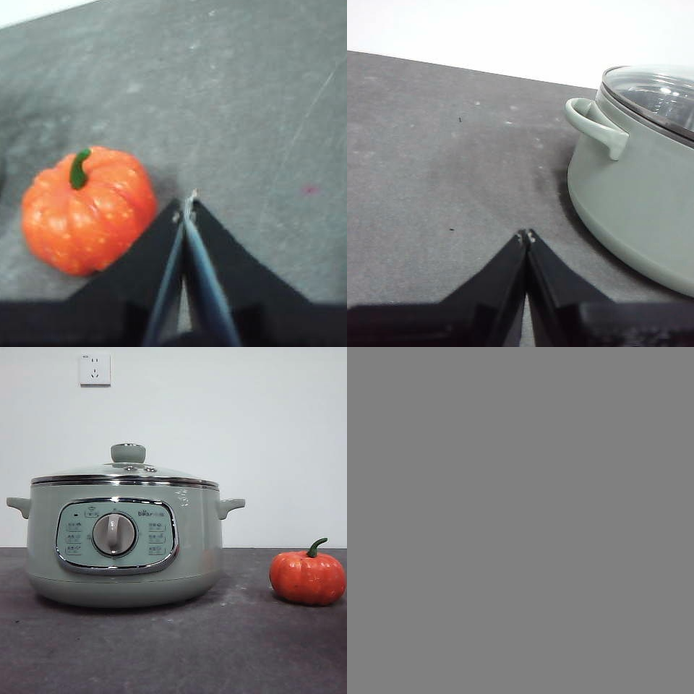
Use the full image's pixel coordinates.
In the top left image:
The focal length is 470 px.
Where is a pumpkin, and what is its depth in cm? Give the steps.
Location: (88, 211)
Edges: (28, 248), (146, 173)
Apparent size = √((146 − 28)² + (248 − 173)²) = 140 px
Physical size ≈ 8.2 cm
Distance from the camera = focal length × physical size / apparent size = 470 × 8.2 / 140 = 27.5 cm
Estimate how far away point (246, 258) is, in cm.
9.4
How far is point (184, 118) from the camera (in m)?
0.40
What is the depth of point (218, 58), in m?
0.47
